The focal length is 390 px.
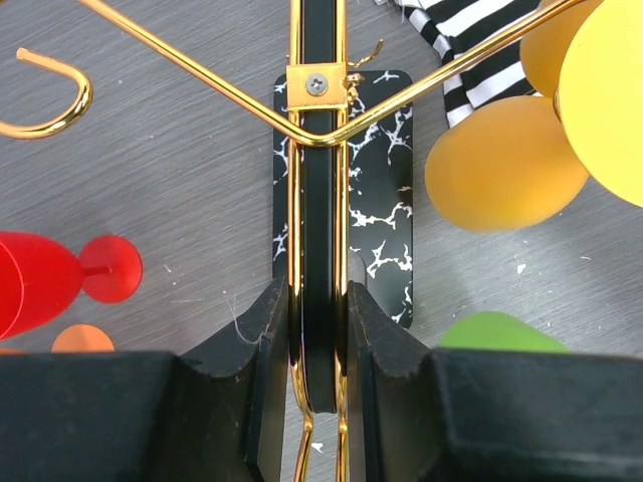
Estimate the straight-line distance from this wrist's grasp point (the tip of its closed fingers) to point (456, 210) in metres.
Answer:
0.137

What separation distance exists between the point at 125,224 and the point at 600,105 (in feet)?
1.410

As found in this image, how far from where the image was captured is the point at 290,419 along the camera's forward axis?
0.412 meters

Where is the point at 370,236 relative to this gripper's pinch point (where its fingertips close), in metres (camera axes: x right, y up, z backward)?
(0.051, 0.023, -0.243)

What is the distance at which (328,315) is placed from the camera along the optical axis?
5.20 inches

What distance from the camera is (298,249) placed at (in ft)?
0.429

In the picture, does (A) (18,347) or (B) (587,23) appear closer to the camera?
(B) (587,23)

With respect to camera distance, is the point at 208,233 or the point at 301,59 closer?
the point at 301,59

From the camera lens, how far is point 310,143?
12.6cm

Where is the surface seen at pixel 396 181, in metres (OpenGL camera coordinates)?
(0.074, 0.061, -0.389)

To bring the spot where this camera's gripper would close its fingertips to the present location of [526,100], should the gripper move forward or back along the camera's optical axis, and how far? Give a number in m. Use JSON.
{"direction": "forward", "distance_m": 0.052}

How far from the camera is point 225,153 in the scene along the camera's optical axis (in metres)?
0.420

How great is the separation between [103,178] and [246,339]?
16.47 inches

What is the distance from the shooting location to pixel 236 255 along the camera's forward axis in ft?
1.372

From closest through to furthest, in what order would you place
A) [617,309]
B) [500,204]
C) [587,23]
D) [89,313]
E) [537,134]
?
[587,23] < [537,134] < [500,204] < [617,309] < [89,313]

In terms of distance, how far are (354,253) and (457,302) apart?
0.119m

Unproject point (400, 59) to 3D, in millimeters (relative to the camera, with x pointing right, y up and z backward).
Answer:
(82, 191, -408)

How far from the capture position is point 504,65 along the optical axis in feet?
1.282

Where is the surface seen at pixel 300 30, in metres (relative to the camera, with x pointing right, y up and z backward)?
(-0.007, 0.071, -0.130)

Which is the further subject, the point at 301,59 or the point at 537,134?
the point at 537,134

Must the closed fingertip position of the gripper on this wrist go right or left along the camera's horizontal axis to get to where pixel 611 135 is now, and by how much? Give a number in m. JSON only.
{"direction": "right", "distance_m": 0.092}

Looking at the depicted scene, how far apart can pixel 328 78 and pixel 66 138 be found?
42.2 cm

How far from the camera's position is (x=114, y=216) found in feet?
1.404

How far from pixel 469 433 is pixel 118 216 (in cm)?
46.3

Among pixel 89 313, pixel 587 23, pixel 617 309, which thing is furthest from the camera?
pixel 89 313

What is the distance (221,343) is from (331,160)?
7.1 centimetres

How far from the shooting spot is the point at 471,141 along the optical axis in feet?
0.714
